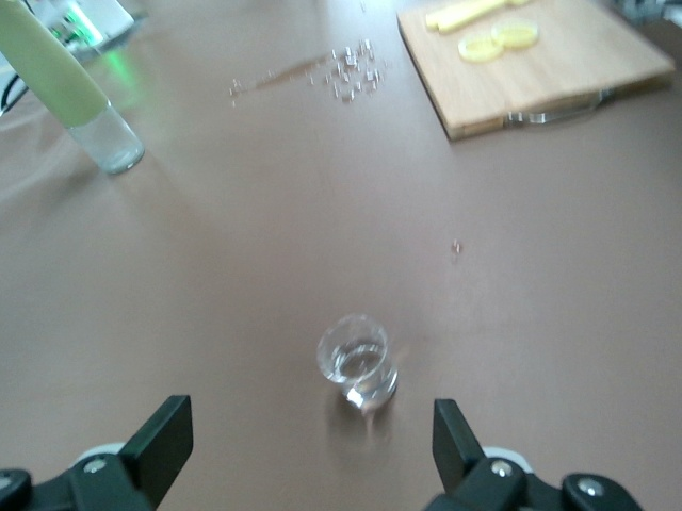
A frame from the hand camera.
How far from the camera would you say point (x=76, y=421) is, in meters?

0.368 m

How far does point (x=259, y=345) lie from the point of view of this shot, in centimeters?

36.8 cm

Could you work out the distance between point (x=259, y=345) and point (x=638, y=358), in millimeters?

293 mm

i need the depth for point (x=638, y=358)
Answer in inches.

11.2 in

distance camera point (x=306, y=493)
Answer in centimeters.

28.5 cm

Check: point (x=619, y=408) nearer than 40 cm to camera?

yep

